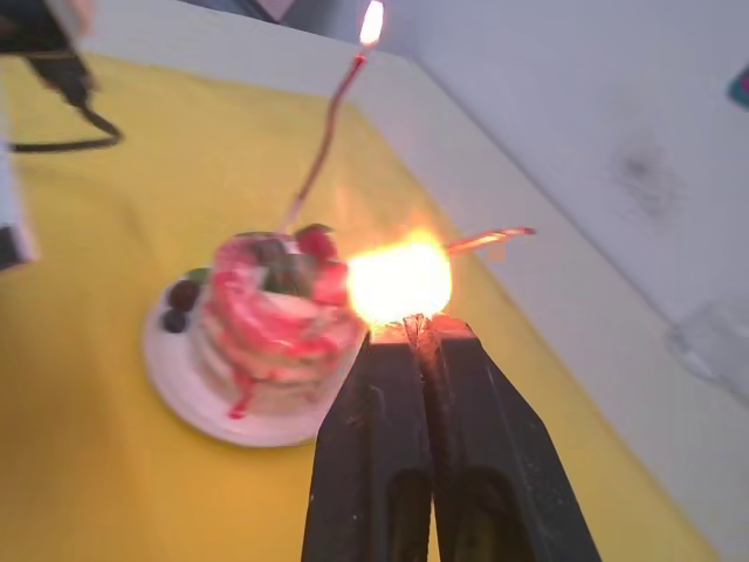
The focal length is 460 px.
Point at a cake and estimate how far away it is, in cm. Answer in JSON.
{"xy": [274, 330], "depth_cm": 18.6}
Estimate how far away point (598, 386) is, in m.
0.41
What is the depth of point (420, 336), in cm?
8.5
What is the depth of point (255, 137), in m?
0.42
